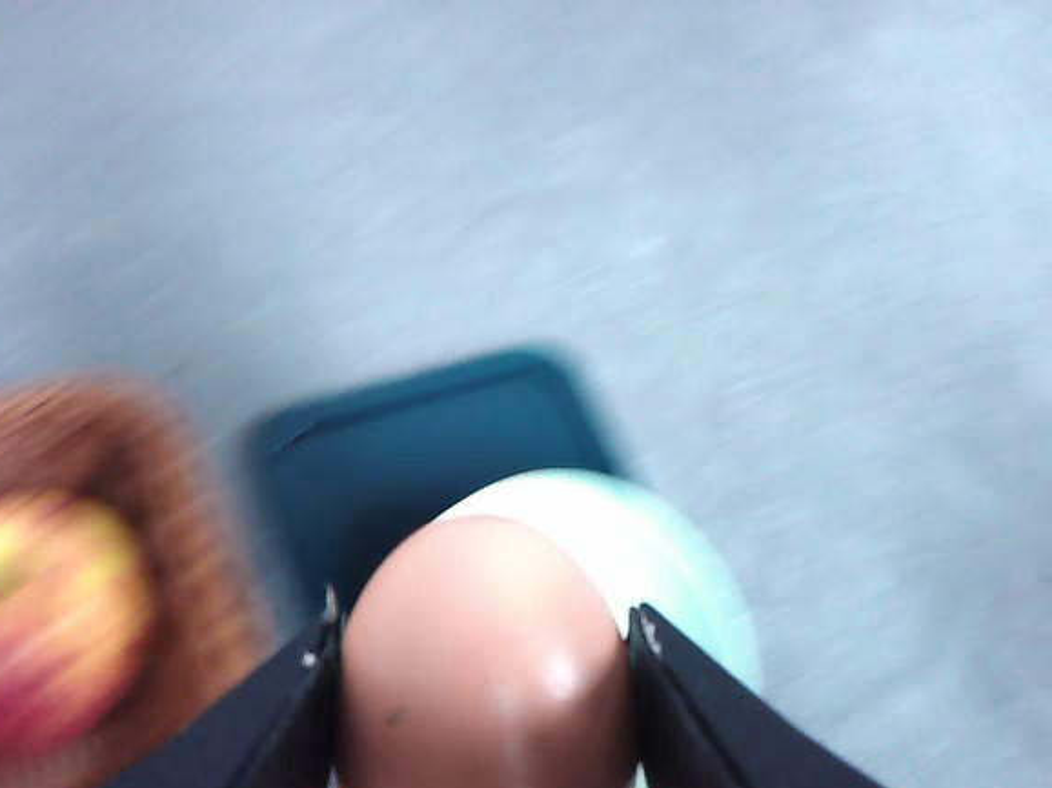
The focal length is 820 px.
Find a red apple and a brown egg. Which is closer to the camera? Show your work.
Red apple: pixel (22, 605), depth ≈ 23.3 cm
Brown egg: pixel (488, 745), depth ≈ 9.5 cm
Compare the depths: 9.5 < 23.3
Answer: brown egg
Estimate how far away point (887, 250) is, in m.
0.540
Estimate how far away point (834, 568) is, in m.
0.417
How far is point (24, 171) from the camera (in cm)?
39.2
